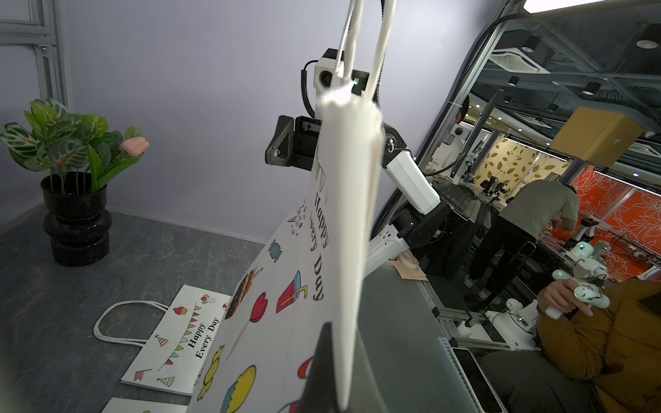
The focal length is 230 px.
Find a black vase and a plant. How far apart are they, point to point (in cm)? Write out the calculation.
Black vase: at (76, 221), depth ≈ 48.5 cm
Plant: at (70, 142), depth ≈ 44.5 cm
Gap across the image ≈ 14.8 cm
Depth gap = 48.5 - 44.5 = 4.0 cm
Distance = √(gap across the image² + depth gap²) = √(14.8² + 4.0²) = 15.3 cm
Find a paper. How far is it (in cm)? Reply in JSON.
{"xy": [166, 366], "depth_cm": 44.0}
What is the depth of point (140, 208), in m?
0.712
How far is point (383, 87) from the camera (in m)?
0.696
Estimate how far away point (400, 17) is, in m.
0.620
